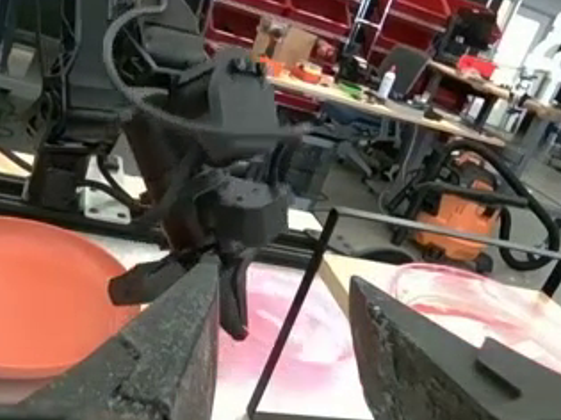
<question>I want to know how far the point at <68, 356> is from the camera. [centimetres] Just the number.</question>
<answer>39.5</answer>
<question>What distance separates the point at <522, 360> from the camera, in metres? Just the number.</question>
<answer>0.072</answer>
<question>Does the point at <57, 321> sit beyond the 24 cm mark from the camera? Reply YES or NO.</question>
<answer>YES</answer>
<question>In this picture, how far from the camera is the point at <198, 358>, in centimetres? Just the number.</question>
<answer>7.7</answer>
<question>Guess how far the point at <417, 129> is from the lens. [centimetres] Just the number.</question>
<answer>349.5</answer>
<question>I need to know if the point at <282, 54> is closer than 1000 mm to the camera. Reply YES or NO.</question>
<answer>NO</answer>
